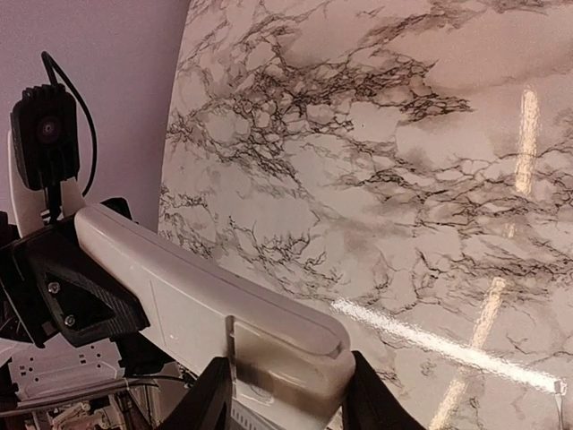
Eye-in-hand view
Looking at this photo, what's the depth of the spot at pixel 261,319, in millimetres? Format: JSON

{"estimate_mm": 79}

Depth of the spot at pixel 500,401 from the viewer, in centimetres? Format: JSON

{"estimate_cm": 19.1}

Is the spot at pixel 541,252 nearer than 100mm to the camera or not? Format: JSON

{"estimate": false}

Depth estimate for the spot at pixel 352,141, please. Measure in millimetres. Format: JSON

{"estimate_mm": 301}

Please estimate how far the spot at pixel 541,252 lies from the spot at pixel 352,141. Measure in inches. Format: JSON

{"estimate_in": 8.1}

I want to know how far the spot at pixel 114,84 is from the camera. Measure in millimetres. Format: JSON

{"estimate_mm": 547}

